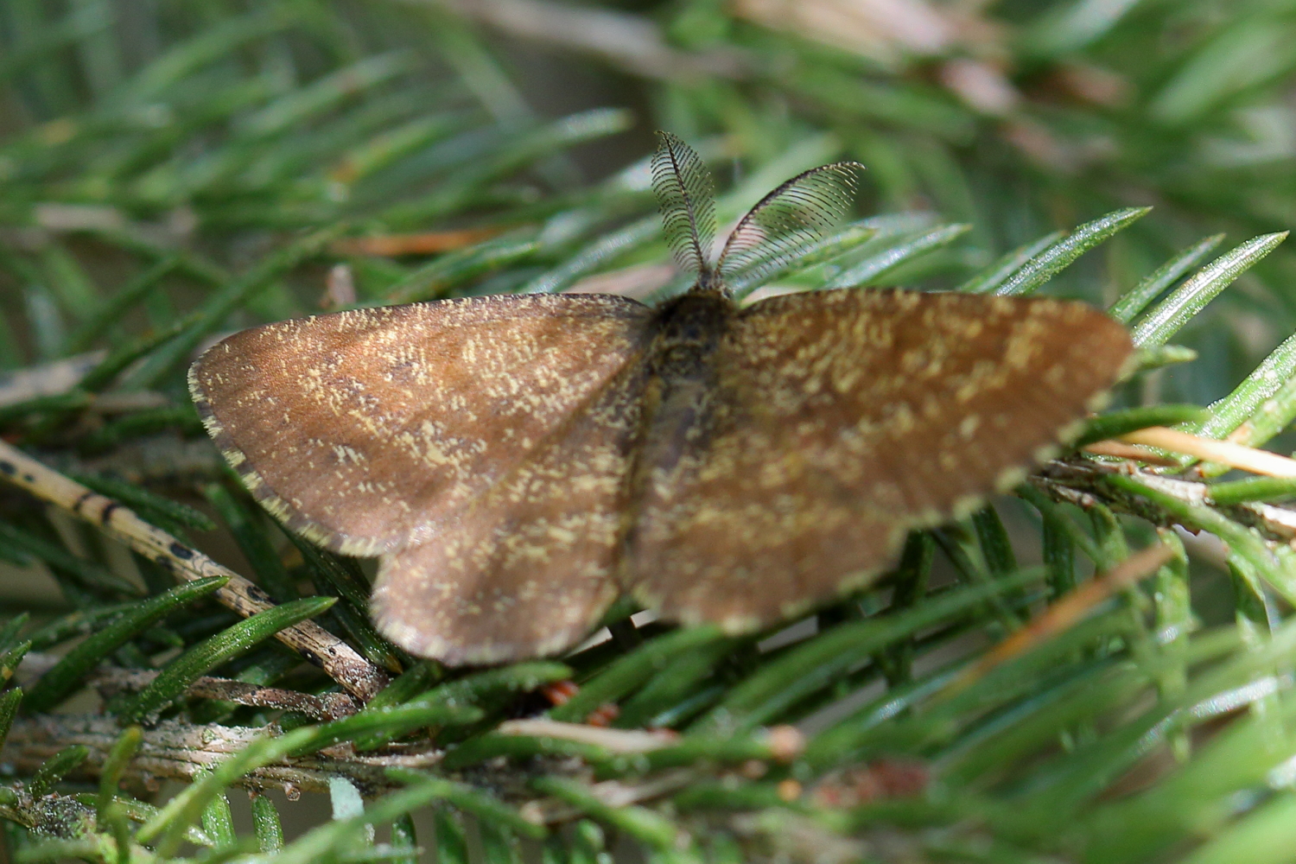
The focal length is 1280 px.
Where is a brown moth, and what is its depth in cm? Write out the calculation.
Location: (650, 431)
Opposite edges: (248, 477), (1116, 373)
Span in the image = sqrt((1116 - 248)^2 + (477 - 373)^2) = 874 px
Real span: about 2.9 cm
Depth = focal length * real span / span in the image = 1280 * 2.9 / 874 = 4.2 cm
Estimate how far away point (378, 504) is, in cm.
4.3
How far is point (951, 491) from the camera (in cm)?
3.5
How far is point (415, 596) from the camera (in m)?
0.039
